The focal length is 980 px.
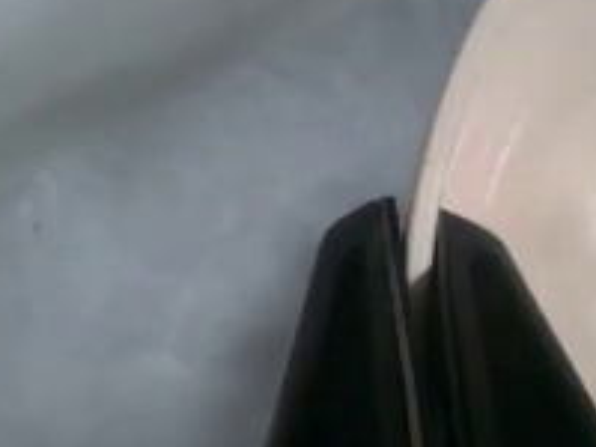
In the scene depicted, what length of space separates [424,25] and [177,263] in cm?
23.5

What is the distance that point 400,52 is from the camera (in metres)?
0.66

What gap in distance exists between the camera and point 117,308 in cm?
67.9

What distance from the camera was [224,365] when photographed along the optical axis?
67.2 cm

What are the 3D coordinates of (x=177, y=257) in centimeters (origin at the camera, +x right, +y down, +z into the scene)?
(-8.3, 2.5, 67.5)

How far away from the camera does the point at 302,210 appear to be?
66.8 centimetres

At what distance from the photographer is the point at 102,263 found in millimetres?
679

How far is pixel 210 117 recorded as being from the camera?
2.216 ft

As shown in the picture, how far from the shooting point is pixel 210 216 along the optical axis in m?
0.67

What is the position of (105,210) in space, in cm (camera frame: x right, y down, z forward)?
(-13.3, -0.8, 67.9)

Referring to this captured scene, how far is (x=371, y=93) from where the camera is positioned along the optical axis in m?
0.67

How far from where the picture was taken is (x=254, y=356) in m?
0.67

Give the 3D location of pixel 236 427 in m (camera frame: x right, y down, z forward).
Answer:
(-0.043, 0.144, 0.673)

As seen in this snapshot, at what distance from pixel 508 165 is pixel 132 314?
21.43 inches
